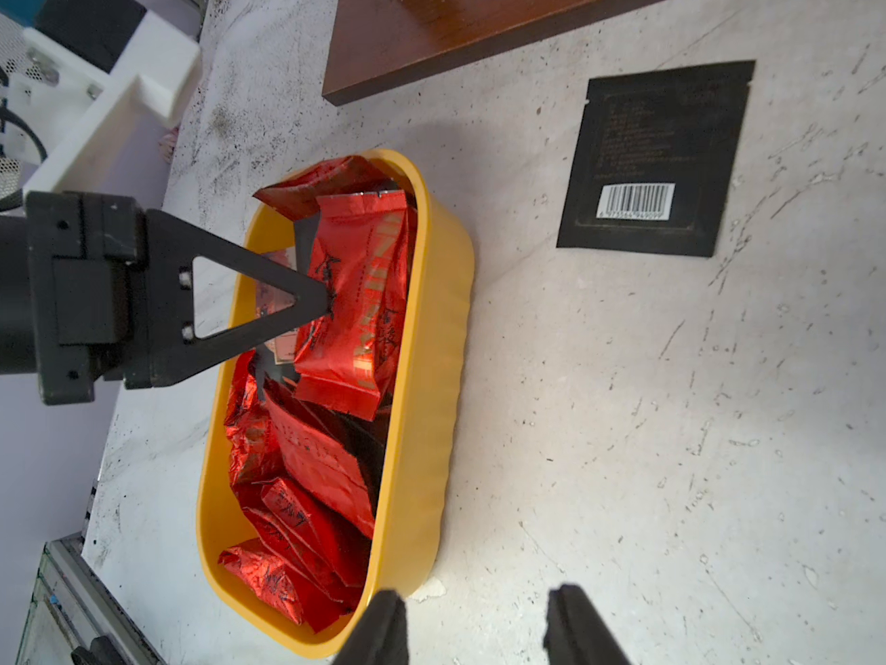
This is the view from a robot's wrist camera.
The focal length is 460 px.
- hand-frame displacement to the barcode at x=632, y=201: right 77 mm, up 49 mm, forward 172 mm
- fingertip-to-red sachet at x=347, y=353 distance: 147 mm
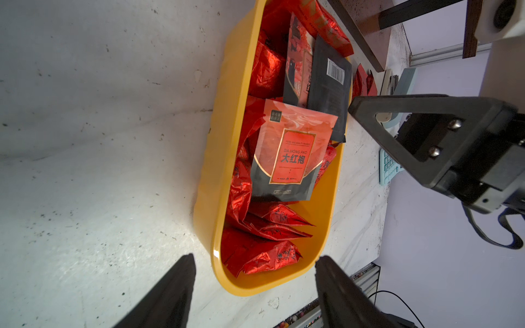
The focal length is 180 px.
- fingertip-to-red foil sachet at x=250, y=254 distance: 64 mm
